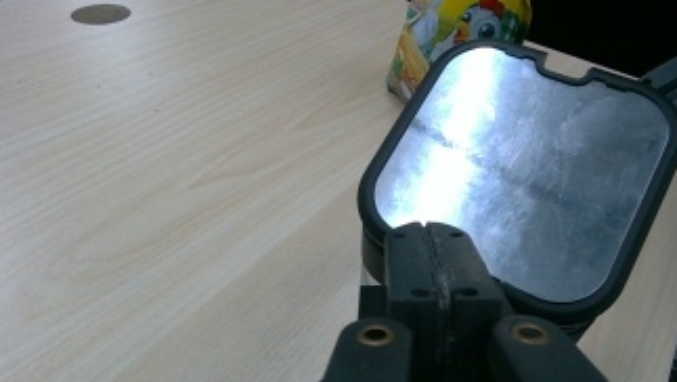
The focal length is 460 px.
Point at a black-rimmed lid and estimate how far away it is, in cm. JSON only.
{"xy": [522, 173], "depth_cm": 13.0}
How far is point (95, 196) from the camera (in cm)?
24.8
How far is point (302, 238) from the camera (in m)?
0.242
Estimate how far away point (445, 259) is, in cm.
9.0
